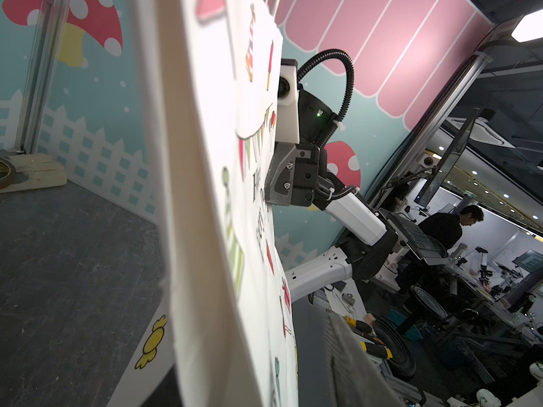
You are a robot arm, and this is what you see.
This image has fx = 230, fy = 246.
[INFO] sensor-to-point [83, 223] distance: 22.8 in
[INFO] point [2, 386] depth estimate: 12.3 in
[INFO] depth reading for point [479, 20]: 23.2 in
